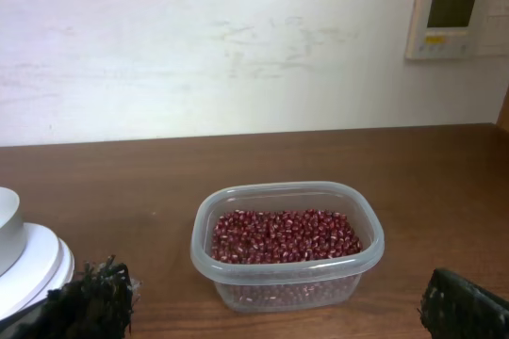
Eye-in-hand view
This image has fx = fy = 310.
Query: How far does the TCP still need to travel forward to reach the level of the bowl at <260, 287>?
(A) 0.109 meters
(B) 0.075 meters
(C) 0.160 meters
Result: (A)
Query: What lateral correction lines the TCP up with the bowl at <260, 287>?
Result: 0.018 meters left
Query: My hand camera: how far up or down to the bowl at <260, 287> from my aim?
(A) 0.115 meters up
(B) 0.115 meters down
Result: (B)
